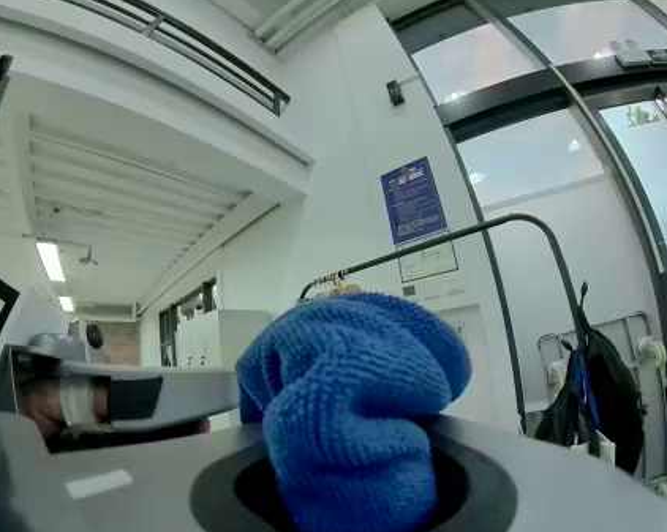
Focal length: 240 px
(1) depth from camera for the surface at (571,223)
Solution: About 965 millimetres
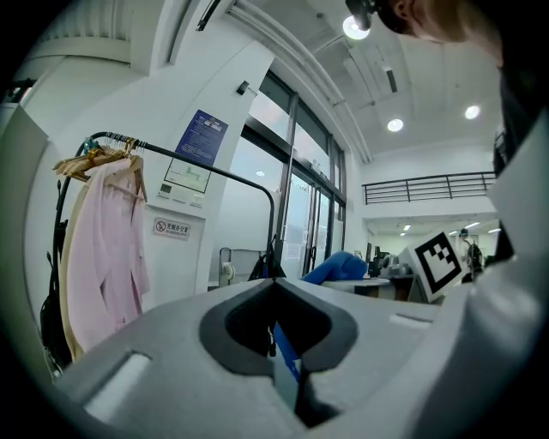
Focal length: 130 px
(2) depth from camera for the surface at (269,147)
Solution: About 1768 millimetres
